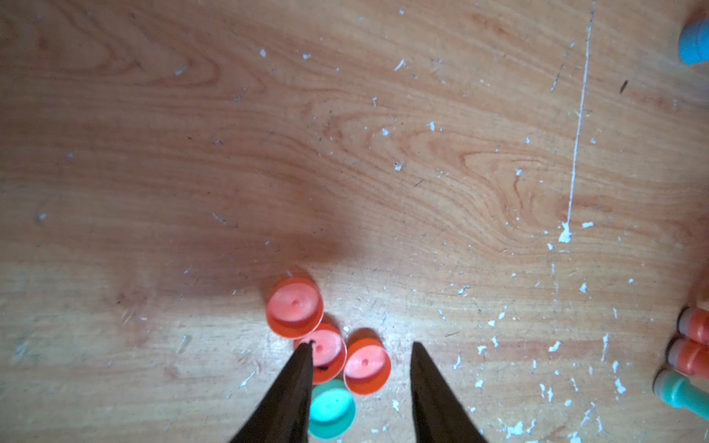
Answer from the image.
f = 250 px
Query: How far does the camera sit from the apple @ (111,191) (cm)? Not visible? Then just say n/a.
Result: n/a
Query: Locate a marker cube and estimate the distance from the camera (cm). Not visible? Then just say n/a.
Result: n/a
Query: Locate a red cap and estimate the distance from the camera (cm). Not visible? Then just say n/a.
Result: (366,368), 13.4 centimeters
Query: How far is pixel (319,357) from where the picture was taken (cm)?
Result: 12.8
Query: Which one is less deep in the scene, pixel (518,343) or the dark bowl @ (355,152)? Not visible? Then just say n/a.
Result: n/a
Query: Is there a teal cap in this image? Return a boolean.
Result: true
